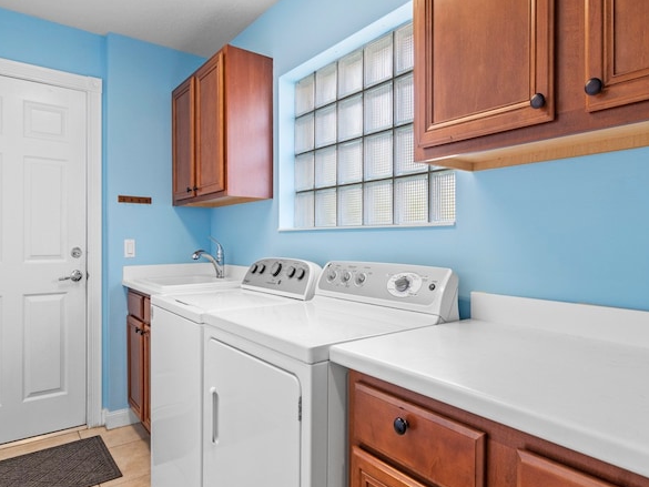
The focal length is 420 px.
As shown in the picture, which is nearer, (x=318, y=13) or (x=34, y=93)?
(x=318, y=13)

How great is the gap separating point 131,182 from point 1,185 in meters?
0.69

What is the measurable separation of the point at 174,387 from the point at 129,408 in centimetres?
136

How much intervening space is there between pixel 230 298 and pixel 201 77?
1.40m

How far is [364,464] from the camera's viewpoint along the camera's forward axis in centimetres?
97

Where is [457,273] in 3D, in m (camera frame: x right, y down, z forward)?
(0.46, 0.10, 1.42)

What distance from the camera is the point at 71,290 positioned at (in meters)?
2.65

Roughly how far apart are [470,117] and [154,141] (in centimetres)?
241

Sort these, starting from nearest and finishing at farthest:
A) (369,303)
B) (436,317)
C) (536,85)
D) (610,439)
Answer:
(610,439)
(536,85)
(436,317)
(369,303)

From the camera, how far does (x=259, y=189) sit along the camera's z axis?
2307 mm

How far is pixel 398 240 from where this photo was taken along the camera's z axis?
1630 millimetres

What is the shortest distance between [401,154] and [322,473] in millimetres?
1252

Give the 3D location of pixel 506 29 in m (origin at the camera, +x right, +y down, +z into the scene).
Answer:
(0.43, -0.51, 0.98)

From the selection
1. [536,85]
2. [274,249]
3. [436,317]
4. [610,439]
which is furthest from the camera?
[274,249]

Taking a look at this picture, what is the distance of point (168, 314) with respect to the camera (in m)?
1.74

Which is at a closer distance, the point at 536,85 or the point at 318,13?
the point at 536,85

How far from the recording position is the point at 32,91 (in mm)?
2523

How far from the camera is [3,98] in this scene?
2.44m

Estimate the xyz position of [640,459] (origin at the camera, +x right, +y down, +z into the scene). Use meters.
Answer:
(0.40, 0.27, 0.52)

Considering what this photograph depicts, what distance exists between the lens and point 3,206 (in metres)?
2.44

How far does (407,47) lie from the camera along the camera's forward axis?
5.65 ft

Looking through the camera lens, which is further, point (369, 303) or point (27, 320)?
point (27, 320)

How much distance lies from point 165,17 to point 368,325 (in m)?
2.28
